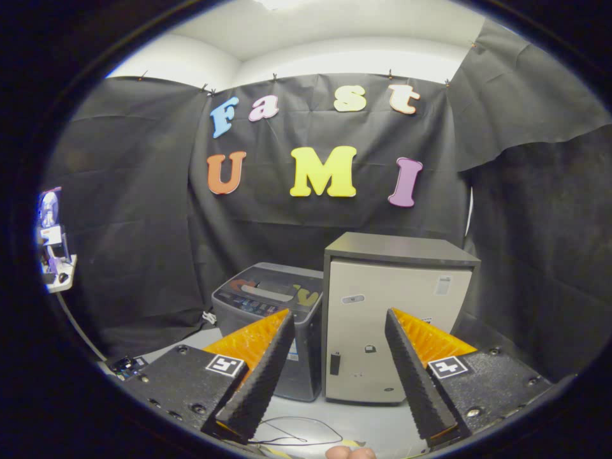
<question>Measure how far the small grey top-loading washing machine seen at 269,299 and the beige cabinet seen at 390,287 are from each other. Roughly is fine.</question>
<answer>413 millimetres</answer>
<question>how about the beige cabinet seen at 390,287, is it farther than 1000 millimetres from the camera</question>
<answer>no</answer>
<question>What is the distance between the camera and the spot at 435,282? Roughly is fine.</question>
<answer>388 millimetres</answer>
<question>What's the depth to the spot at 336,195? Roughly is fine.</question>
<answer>1038 millimetres</answer>
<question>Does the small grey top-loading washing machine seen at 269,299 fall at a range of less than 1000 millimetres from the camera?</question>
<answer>yes</answer>
